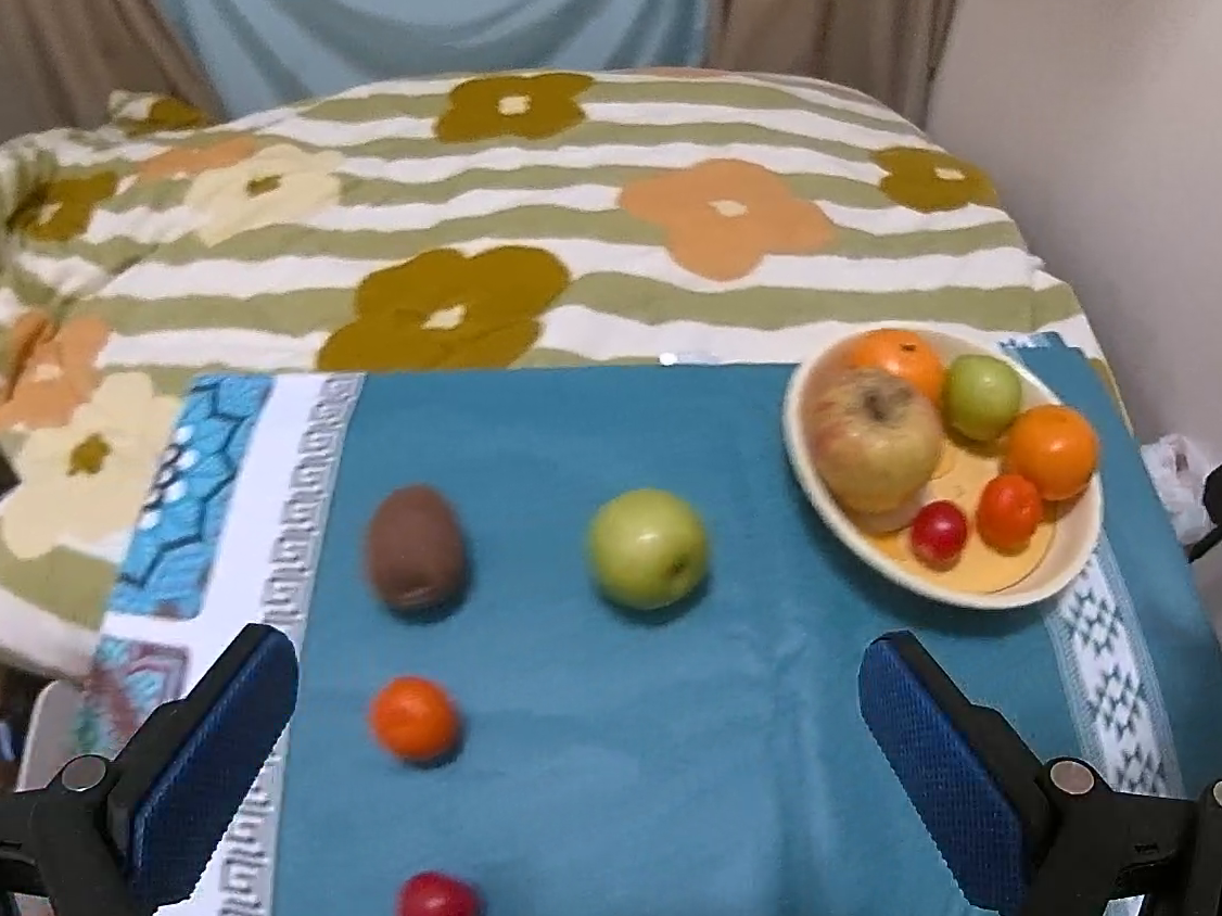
Give me the depth of the flower-patterned quilt seen at (479, 255).

0.791 metres

What's the depth to the kiwi seen at (416, 545)?

0.297 metres

What's the green apple seen at (649, 548)'s width?

0.053 metres

Give me the depth of the bowl seen at (1083, 537).

0.288 metres

So which is further, the green apple seen at (649, 548) or the small red fruit seen at (437, 912)?

the green apple

